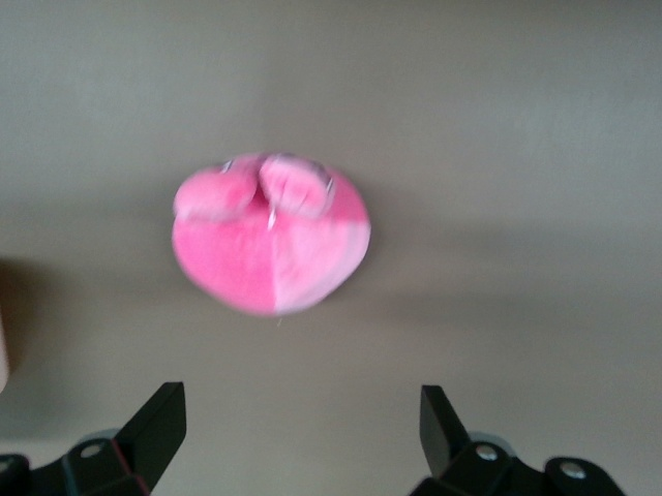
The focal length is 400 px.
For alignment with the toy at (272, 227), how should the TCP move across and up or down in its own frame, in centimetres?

left: 3.6, up: 5.9

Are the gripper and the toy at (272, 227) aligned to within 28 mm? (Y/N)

N

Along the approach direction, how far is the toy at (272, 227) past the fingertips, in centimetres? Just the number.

15.9

